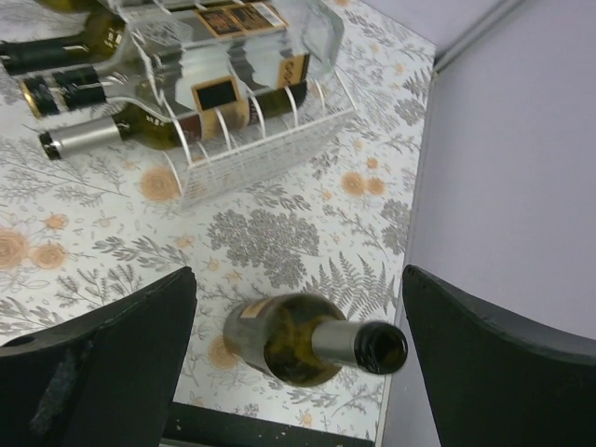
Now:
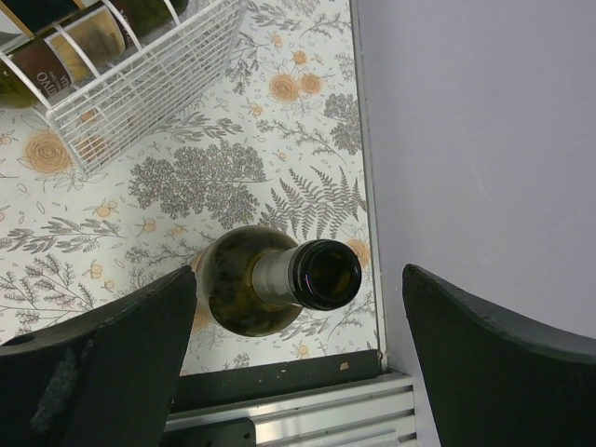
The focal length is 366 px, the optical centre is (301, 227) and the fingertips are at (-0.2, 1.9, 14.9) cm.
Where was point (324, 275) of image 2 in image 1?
[379, 348]
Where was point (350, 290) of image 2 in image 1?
[396, 365]
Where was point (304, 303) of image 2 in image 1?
[361, 365]
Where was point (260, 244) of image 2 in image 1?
[318, 310]
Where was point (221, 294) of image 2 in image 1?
[276, 341]
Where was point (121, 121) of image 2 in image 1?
[219, 175]
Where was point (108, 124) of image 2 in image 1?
[209, 175]
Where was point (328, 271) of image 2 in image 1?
[383, 346]
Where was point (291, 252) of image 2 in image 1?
[353, 323]
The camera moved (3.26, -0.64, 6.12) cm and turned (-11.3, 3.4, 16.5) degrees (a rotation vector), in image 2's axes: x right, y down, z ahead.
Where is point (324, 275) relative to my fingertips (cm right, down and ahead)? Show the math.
Same point in image 1: (379, 348)
Lens distortion: small
With the camera's turn undone = (379, 348) rotated by (11.3, -3.4, -16.5) degrees = (374, 249)
Disparity in x = 374 − 324 = 50 px
Pixels from centre = 374 − 301 = 73 px
Depth = (focal length × move right − pixels from centre × move ahead) ÷ disparity = (366 × 3.26 − 73 × 6.12) ÷ 50 = (1193.16 − 446.76) ÷ 50 = 746.4 ÷ 50 = 14.9 cm
Right of the camera = (x − centre x) × depth ÷ focal length = (324 − 301) × 14.9 ÷ 366 = 0.9 cm
Down from the camera = (y − centre y) × depth ÷ focal length = (275 − 227) × 14.9 ÷ 366 = 2.0 cm
From the fingertips = (right, down, depth) − fingertips = (0.9, 2.0, 14.9) − (-0.2, 1.9, 14.9) = (1.1, 0.1, 0.0) cm
Is that point where the fingertips would close? yes
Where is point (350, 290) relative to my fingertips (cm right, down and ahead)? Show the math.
Same point in image 1: (396, 365)
Lens distortion: small
With the camera's turn undone = (396, 365) rotated by (11.3, -3.4, -16.5) degrees = (393, 260)
Disparity in x = 393 − 350 = 43 px
Pixels from centre = 393 − 301 = 92 px
Depth = (focal length × move right − pixels from centre × move ahead) ÷ disparity = (366 × 3.26 − 92 × 6.12) ÷ 43 = (1193.16 − 563.04) ÷ 43 = 630.12 ÷ 43 = 14.7 cm
Right of the camera = (x − centre x) × depth ÷ focal length = (350 − 301) × 14.7 ÷ 366 = 2.0 cm
Down from the camera = (y − centre y) × depth ÷ focal length = (290 − 227) × 14.7 ÷ 366 = 2.5 cm
From the fingertips = (right, down, depth) − fingertips = (2.0, 2.5, 14.7) − (-0.2, 1.9, 14.9) = (2.2, 0.6, -0.2) cm
Is that point where the fingertips would close? maybe
